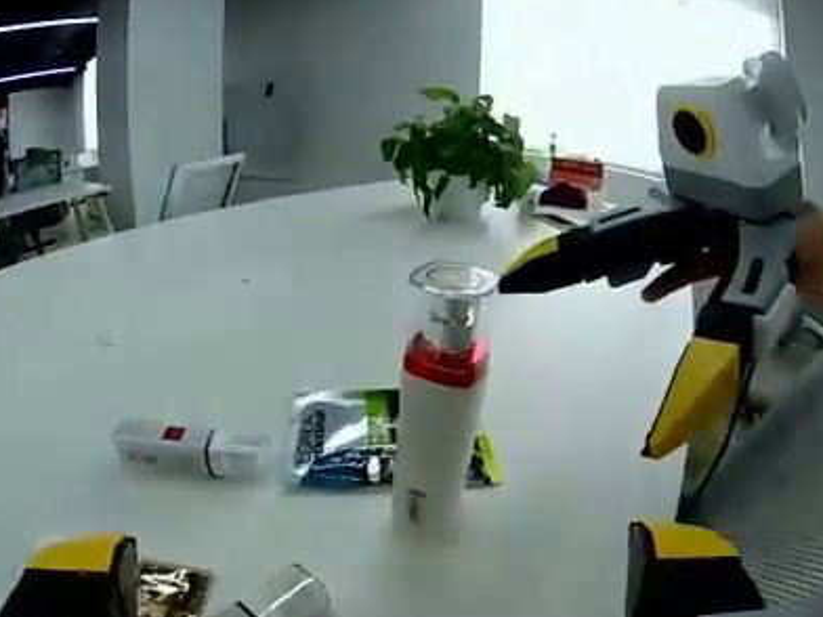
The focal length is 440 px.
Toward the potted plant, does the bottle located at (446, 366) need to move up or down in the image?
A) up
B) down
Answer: A
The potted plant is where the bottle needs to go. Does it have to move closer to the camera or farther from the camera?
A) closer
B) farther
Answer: B
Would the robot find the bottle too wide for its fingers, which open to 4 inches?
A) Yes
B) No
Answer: B
